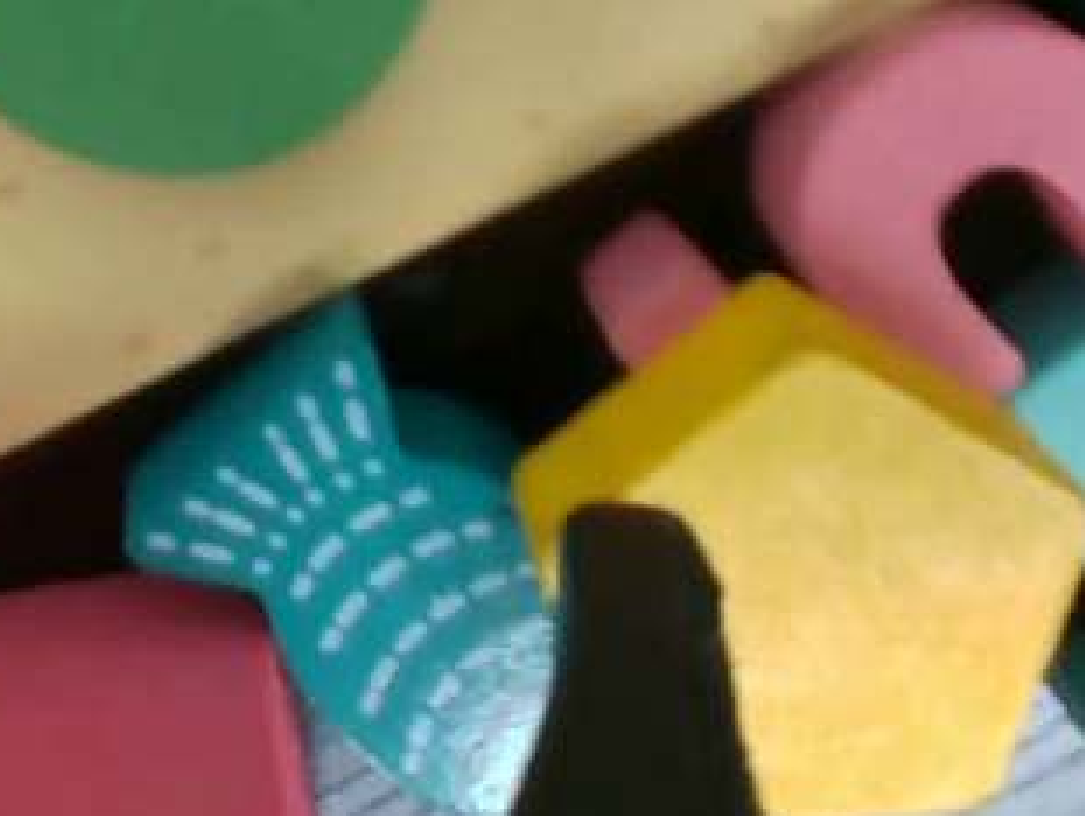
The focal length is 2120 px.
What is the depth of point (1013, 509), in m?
0.134
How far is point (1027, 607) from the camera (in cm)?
13.6
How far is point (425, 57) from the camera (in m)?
0.143
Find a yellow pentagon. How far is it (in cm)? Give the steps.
Pixel: (890, 530)
Opposite edges: (656, 362), (1013, 747)
Apparent size = sqrt((1013 - 656)**2 + (747 - 362)**2) = 525 px
Physical size ~ 3.4 cm
Depth = focal length * physical size / apparent size = 2120 * 3.4 / 525 = 13.7 cm
